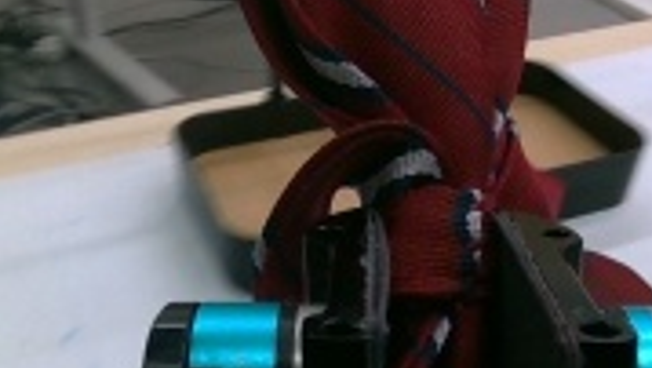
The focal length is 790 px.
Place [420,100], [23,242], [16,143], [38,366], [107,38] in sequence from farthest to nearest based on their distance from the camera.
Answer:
[107,38] → [16,143] → [23,242] → [38,366] → [420,100]

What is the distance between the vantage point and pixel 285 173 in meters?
0.358

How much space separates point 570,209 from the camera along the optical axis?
1.139 feet

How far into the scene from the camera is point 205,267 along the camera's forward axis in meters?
0.314

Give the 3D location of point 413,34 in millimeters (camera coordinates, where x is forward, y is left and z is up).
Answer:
(115, -13, 21)

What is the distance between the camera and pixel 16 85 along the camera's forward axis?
176.2 cm

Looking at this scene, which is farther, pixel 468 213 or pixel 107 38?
pixel 107 38

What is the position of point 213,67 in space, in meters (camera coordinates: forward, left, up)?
(1.905, 0.265, 0.273)

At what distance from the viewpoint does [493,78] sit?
0.126 m

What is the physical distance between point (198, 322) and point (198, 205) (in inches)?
9.75

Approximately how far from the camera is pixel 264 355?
0.270ft

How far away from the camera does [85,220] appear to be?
0.338m

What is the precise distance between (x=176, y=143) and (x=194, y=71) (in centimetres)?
158.1

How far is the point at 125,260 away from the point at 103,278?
1.2cm

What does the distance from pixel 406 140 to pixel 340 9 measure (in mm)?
21

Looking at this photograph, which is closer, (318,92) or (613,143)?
(318,92)

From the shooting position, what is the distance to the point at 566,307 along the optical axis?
80mm

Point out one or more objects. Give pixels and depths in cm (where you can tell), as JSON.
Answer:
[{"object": "necktie", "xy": [391, 5], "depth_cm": 11.4}, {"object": "black tray", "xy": [580, 147]}]
